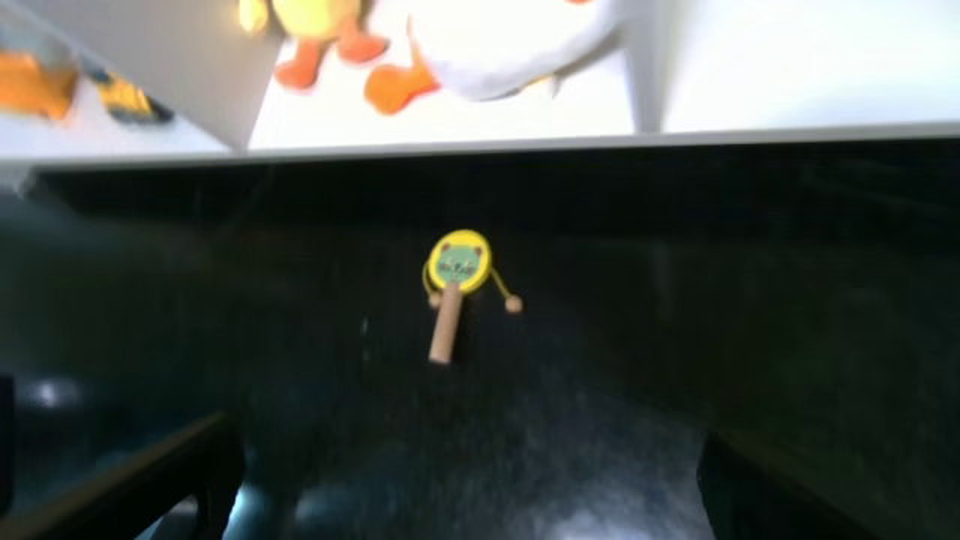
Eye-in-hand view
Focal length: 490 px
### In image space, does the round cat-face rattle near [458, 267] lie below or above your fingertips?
Above.

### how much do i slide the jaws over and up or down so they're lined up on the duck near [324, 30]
Left 12 cm, up 6 cm.

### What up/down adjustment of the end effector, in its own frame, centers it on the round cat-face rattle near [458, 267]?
Down 10 cm.

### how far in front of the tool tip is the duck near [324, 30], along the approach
33 cm.

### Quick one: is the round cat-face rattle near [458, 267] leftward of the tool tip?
Yep.

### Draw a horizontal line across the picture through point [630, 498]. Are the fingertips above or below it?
Above.

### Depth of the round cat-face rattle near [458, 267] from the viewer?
37 cm.

